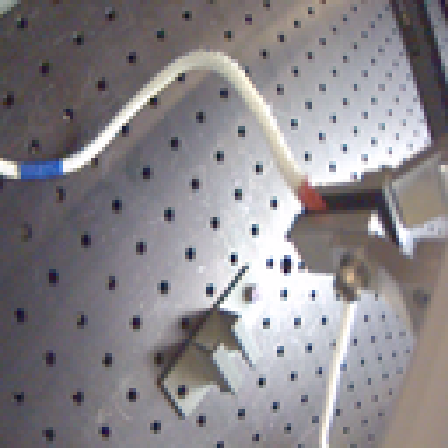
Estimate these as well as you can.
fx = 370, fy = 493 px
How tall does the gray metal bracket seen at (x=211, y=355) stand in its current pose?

30 mm

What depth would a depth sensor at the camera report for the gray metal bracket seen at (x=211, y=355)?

221 mm

